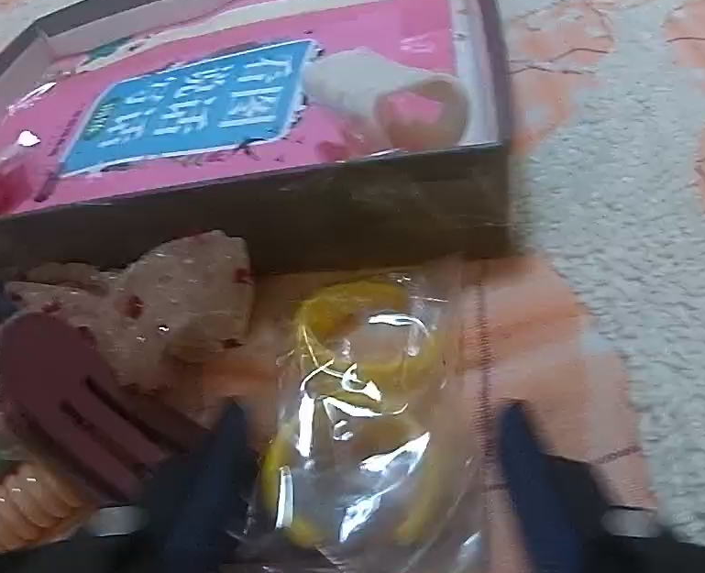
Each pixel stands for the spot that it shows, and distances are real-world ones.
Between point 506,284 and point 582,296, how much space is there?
20 mm

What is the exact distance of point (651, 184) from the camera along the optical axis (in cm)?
15.0

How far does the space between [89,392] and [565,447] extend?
0.108 meters

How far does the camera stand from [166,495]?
0.083m

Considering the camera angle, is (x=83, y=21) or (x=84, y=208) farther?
(x=83, y=21)

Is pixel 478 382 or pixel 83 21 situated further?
pixel 83 21

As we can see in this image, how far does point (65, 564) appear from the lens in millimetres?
65

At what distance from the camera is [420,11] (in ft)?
0.857

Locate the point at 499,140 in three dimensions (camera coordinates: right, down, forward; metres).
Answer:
(0.035, -0.035, 0.129)

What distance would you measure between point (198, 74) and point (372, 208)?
0.548 feet

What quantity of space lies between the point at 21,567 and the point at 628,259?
5.87 inches

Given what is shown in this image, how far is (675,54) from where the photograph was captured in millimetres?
194

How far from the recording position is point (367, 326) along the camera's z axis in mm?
137

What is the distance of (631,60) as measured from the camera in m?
0.196

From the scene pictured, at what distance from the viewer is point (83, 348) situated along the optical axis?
0.124 m

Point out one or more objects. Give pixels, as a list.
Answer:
- clear bag (370, 451)

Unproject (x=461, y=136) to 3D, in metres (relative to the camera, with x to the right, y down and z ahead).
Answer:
(0.027, -0.038, 0.136)

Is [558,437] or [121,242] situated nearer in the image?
[558,437]
